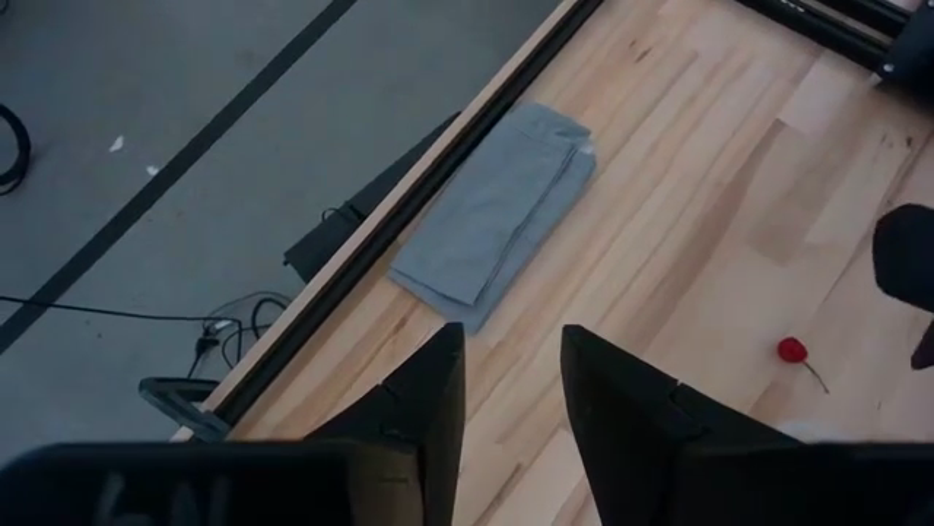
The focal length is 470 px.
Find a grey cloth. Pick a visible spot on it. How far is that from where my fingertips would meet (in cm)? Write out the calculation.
Where the fingertips would meet: at (514, 350), depth ≈ 11.0 cm
Grey cloth: at (511, 195), depth ≈ 50.6 cm
Ahead = object depth − fingertip depth = 50.6 − 11.0 = 39.6 cm
Right of the fingertips ≈ 3.4 cm
Down from the fingertips ≈ -9.6 cm
Distance = √(ahead² + right² + down²) = √(39.6² + 3.4² + (-9.6)²) = 40.9 cm
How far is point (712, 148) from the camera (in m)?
0.525
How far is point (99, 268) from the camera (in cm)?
143.4
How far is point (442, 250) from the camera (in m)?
0.493
